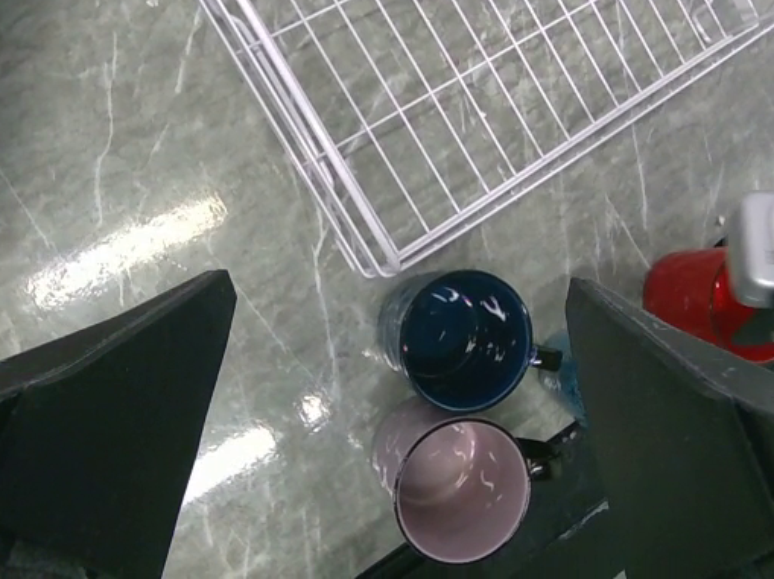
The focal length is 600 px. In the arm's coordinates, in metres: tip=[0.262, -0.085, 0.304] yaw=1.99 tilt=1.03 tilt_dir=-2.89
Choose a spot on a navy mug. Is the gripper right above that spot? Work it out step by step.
Navy mug: at (452, 329)
Where the gripper would land: (304, 290)
Gap right in the picture ≈ 0.105 m
Gap up in the picture ≈ -0.026 m
Picture right, in the arm's axes = (cos(yaw), sin(yaw)) = (cos(1.99), sin(1.99)) = (-0.407, 0.913)
Picture up, in the arm's axes = (-sin(yaw), cos(yaw)) = (-0.913, -0.407)
Move = gap right × picture right + gap up × picture up = 0.105 × (-0.407, 0.913) + (-0.026) × (-0.913, -0.407) = (-0.019, 0.106) m
Target = tip + move = (0.262, -0.085) + (-0.019, 0.106) = (0.243, 0.021) m
Length of the move = √((-0.019)² + 0.106²) = 0.108 m
Lined up (within 0.02 m)? 0.108 ≥ 0.02, so no
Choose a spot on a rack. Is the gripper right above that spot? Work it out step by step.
Rack: at (421, 101)
Where the gripper would land: (304, 290)
Gap right in the picture ≈ 0.085 m
Gap up in the picture ≈ 0.148 m
Picture right, in the arm's axes = (cos(yaw), sin(yaw)) = (cos(1.99), sin(1.99)) = (-0.407, 0.913)
Picture up, in the arm's axes = (-sin(yaw), cos(yaw)) = (-0.913, -0.407)
Move = gap right × picture right + gap up × picture up = 0.085 × (-0.407, 0.913) + 0.148 × (-0.913, -0.407) = (-0.170, 0.017) m
Target = tip + move = (0.262, -0.085) + (-0.170, 0.017) = (0.092, -0.068) m
Length of the move = √((-0.170)² + 0.017²) = 0.171 m
Lined up (within 0.02 m)? 0.171 ≥ 0.02, so no
